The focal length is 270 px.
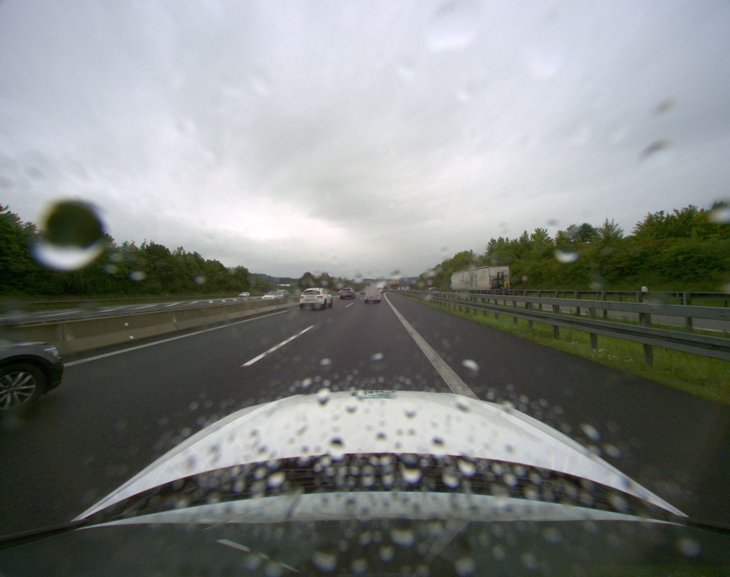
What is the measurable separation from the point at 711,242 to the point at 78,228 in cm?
7328

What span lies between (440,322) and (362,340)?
197 inches

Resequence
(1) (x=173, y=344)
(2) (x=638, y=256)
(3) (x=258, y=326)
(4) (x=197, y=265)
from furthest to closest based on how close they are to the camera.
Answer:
(4) (x=197, y=265), (2) (x=638, y=256), (3) (x=258, y=326), (1) (x=173, y=344)

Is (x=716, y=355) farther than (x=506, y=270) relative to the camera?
No

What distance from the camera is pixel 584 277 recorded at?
29.2m

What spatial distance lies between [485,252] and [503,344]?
6494 centimetres

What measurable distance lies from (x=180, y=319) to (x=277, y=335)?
471 cm

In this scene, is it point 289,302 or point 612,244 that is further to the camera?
point 612,244

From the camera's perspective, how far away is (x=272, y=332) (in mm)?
9773

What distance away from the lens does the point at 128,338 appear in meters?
8.03

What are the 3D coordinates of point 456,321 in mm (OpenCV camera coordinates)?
(3828, 1492, 12053)

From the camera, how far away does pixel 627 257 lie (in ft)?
77.3

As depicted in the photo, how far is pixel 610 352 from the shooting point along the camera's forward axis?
247 inches

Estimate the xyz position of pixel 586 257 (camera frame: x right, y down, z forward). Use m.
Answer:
(23.46, -3.18, 29.65)

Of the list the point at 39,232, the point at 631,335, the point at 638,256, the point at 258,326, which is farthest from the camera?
the point at 39,232

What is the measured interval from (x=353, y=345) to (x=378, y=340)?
0.88m

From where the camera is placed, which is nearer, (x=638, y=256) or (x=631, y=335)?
(x=631, y=335)

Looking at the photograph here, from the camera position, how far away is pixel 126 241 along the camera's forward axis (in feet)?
173

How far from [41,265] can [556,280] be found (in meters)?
66.8

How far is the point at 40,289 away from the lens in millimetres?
32722

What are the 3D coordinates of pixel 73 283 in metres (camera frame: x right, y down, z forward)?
(-40.17, -0.52, 36.93)

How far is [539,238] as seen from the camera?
46.4m

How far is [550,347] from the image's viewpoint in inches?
264
